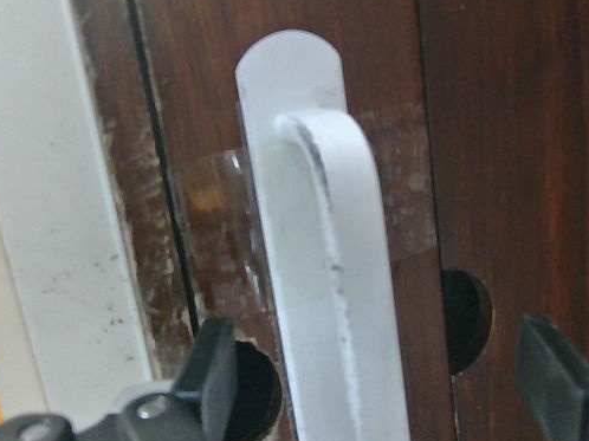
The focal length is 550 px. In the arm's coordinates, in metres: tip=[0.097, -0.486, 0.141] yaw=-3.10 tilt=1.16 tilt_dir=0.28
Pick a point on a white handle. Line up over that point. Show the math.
White handle: at (314, 166)
Where the gripper would land: (374, 324)
Gap right in the image: about 0.001 m
Gap up in the image: about 0.053 m
Image right, in the arm's axes = (cos(yaw), sin(yaw)) = (cos(-3.10), sin(-3.10)) = (-0.999, -0.042)
Image up, in the arm's axes = (-sin(yaw), cos(yaw)) = (0.042, -0.999)
Move = gap right * image right + gap up * image up = 0.001 * (-0.999, -0.042) + 0.053 * (0.042, -0.999) = (0.001, -0.053) m
New position = tip + move = (0.097, -0.486) + (0.001, -0.053) = (0.098, -0.539) m
Distance to move = sqrt(0.001^2 + (-0.053)^2) = 0.053 m
Lined up before moving (within 0.02 m)? 0.053 >= 0.02, so no
